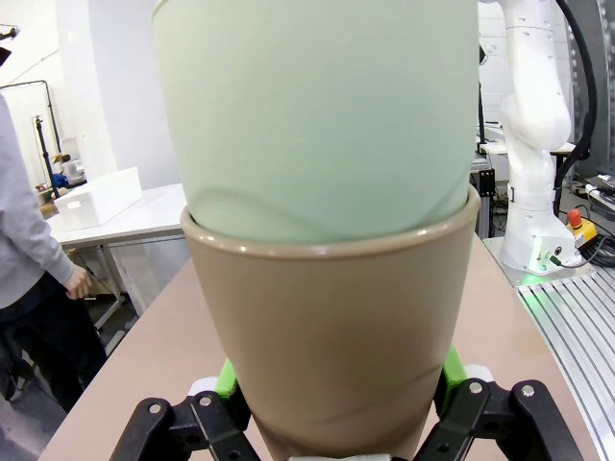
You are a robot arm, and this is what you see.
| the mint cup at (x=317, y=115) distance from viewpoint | 59 millimetres |
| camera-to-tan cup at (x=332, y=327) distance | 74 millimetres |
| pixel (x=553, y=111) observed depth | 507 millimetres |
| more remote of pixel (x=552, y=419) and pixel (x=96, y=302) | pixel (x=96, y=302) |
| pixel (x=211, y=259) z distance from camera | 75 millimetres |
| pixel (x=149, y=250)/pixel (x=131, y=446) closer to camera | pixel (x=131, y=446) |
